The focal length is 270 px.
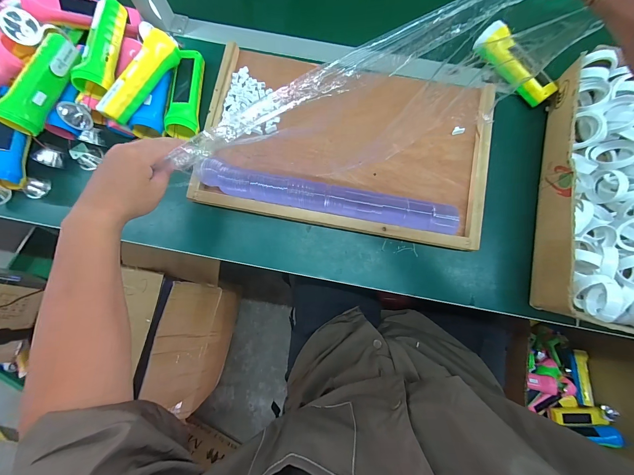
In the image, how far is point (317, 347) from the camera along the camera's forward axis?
1.582ft

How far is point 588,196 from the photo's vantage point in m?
0.449

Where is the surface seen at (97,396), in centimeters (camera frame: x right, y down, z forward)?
(-21.7, 15.7, 26.6)

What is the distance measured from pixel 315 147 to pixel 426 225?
0.226 m

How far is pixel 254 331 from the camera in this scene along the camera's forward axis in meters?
1.110

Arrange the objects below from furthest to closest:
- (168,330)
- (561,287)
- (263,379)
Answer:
(263,379), (168,330), (561,287)

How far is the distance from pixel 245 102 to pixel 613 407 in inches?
49.72

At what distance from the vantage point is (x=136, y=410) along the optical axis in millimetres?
257

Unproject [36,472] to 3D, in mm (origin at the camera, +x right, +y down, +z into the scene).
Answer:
(-229, 192, 219)

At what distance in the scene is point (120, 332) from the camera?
0.298 meters

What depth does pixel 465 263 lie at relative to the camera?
1.444 feet

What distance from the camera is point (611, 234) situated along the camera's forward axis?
1.332 feet

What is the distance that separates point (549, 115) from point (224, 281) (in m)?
1.064

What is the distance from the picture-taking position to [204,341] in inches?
32.61

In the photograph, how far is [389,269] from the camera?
1.457 ft

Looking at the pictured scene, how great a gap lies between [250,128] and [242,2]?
2.271 feet

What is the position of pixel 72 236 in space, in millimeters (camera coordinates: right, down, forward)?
(-252, -1, 277)

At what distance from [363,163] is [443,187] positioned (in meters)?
0.142

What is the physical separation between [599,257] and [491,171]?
190mm

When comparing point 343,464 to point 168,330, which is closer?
point 343,464

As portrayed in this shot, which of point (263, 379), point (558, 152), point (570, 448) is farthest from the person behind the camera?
point (263, 379)

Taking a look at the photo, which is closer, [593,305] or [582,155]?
[593,305]
